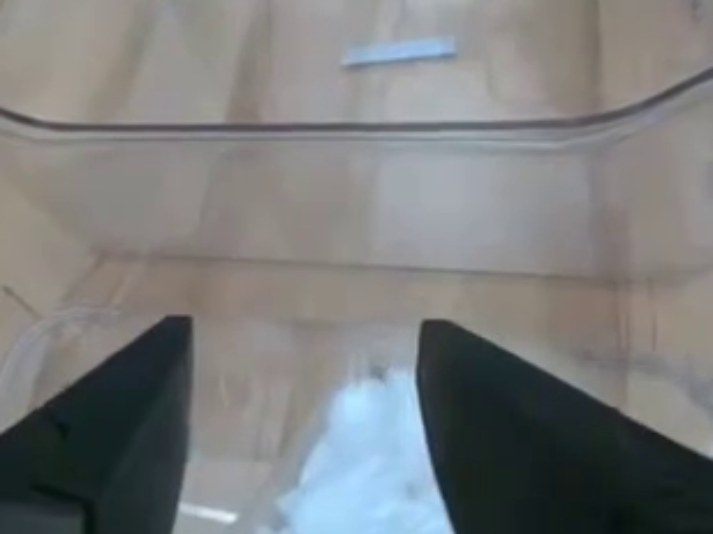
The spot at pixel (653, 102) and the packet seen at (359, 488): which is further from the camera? packet seen at (359, 488)
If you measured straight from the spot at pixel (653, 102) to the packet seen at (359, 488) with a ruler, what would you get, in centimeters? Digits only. 11.1
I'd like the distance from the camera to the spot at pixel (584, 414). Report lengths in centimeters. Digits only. 8.0
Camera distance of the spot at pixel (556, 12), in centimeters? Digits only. 29.5
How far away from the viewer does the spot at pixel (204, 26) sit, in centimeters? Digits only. 32.4
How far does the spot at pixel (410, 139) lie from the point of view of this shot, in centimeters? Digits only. 17.6
